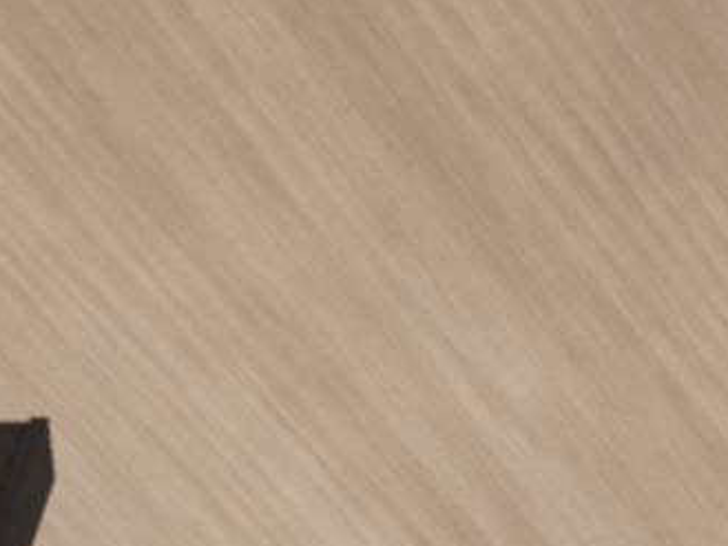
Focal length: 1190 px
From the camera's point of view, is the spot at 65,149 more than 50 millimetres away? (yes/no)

yes

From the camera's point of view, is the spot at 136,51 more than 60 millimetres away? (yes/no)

yes

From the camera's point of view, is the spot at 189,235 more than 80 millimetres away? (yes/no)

yes

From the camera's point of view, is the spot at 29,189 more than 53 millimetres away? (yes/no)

yes

